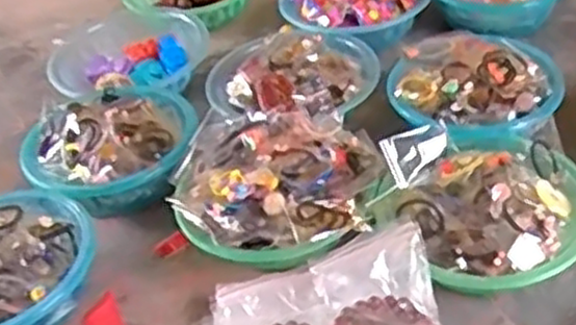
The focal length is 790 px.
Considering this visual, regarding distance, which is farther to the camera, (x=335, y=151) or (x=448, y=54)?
(x=448, y=54)

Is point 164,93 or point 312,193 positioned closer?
point 312,193

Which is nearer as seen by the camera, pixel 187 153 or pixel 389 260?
pixel 389 260

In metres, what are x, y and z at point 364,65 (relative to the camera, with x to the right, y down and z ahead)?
(0.111, -0.140, 1.144)

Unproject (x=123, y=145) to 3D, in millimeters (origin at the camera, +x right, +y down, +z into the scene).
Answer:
(-213, -22, 1056)

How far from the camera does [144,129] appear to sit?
107.7 centimetres

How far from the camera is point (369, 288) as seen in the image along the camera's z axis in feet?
2.641

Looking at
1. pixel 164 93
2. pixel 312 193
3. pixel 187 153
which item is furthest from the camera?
pixel 164 93

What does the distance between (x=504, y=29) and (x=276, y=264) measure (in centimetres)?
57.9

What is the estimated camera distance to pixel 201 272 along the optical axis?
0.950 meters

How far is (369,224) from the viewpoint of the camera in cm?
85.4

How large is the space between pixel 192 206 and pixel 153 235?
135mm

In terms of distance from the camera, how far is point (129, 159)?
3.450ft

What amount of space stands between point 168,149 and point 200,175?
4.41 inches

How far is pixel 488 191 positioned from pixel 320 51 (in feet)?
1.212

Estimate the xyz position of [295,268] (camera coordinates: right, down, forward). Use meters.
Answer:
(0.009, 0.115, 0.858)

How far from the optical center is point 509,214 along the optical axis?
33.76 inches

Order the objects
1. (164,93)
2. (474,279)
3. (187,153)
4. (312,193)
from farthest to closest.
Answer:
(164,93) > (187,153) > (312,193) > (474,279)

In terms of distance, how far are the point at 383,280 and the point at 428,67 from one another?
0.365m

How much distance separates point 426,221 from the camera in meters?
0.859

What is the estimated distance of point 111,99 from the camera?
44.67 inches

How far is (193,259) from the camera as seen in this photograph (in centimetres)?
97.3

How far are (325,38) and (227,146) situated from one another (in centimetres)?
28.9
